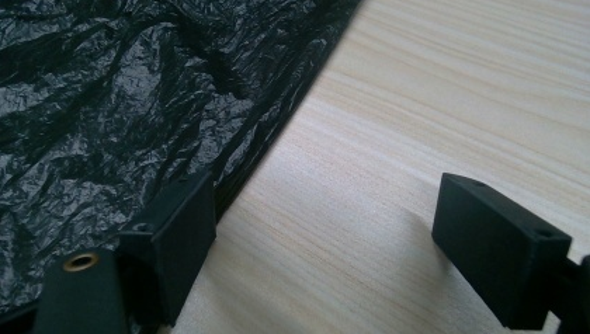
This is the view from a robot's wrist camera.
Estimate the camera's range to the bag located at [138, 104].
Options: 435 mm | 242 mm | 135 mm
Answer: 135 mm
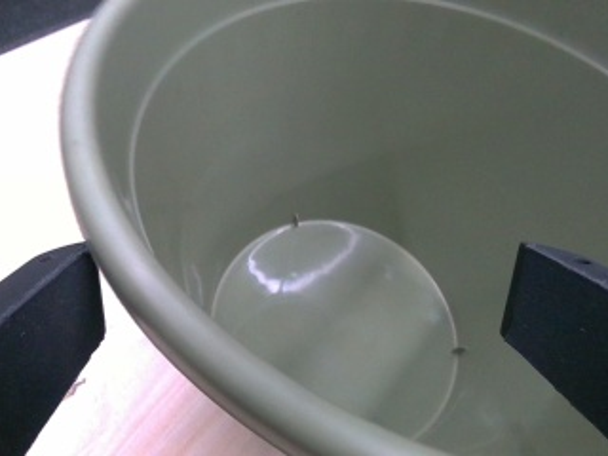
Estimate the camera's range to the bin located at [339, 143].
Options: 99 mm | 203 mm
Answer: 203 mm
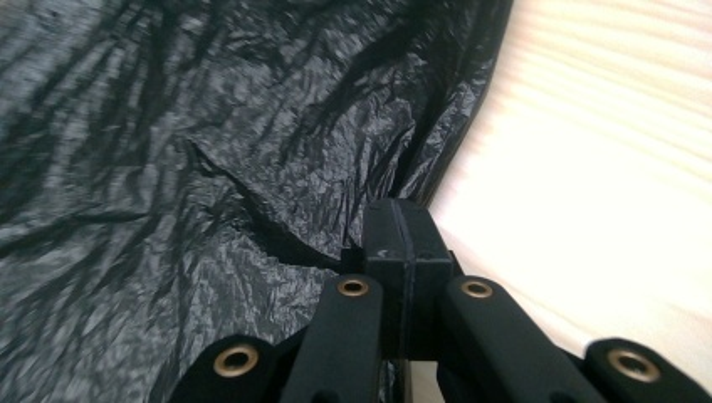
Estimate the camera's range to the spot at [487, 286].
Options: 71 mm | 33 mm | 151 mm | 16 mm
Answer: 71 mm
